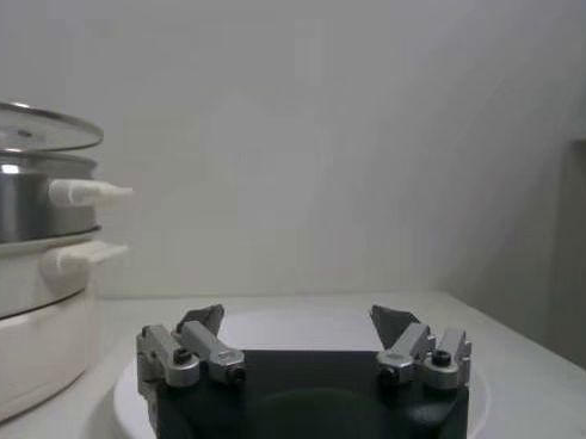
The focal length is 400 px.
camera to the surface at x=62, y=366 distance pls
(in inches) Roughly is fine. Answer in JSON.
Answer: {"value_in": 14}
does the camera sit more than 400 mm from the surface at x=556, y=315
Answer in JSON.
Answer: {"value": true}
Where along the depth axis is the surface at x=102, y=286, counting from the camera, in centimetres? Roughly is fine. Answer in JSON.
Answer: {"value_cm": 68}
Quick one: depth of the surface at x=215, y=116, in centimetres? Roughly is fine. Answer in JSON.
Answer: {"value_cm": 68}
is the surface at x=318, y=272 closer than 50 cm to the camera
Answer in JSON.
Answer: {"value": false}
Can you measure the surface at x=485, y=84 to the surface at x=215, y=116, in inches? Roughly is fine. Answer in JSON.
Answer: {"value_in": 19}
